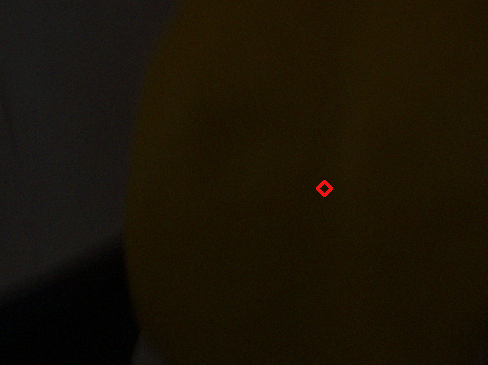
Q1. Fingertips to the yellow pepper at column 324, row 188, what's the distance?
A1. 1.8 inches from the fingertips.

